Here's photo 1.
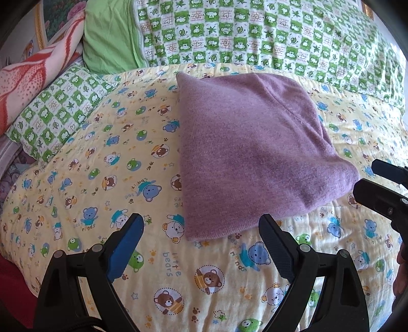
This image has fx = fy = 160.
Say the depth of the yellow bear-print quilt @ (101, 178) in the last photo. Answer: 0.231 m
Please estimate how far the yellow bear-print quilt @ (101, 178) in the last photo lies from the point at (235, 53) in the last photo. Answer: 0.466 m
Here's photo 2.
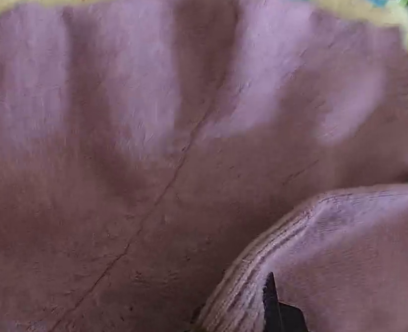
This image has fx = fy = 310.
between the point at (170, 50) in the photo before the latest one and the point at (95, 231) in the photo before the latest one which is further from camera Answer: the point at (170, 50) in the photo before the latest one
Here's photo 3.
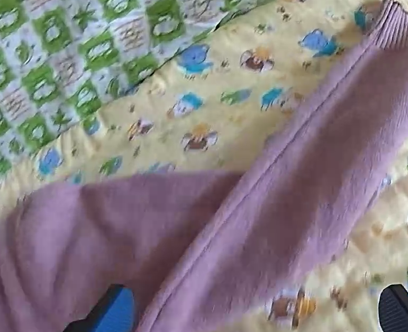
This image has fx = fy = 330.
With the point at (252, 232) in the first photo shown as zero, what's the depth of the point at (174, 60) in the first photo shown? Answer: 0.242 m
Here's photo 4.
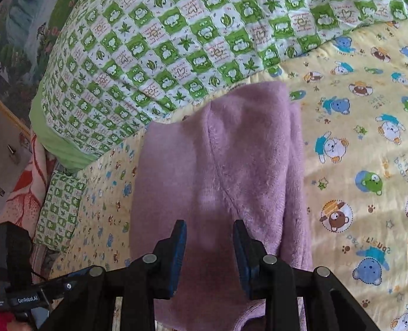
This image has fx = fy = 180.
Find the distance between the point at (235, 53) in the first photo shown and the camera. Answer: 0.360 m
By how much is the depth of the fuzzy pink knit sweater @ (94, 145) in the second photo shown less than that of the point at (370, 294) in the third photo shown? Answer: 0.041 m
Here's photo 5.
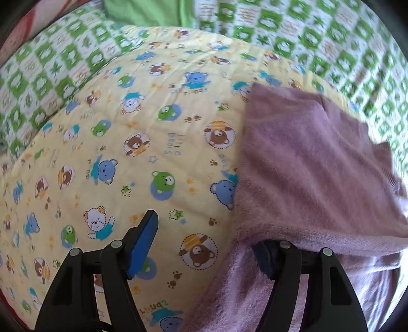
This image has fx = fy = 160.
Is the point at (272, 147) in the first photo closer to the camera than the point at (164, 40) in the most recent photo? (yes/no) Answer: yes
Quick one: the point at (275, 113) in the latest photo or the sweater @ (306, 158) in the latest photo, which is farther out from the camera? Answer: the point at (275, 113) in the latest photo
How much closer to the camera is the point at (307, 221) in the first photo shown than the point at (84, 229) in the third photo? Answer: 0.101 m
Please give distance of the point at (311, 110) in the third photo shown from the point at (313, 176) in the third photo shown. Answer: 0.057 m
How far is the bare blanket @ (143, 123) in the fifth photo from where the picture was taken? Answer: 0.166 m
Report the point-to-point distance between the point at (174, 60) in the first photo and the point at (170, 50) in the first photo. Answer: 0.040 m
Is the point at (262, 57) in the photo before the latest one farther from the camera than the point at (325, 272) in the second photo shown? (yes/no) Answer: yes
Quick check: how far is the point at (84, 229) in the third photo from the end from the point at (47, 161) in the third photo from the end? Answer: 0.140 m
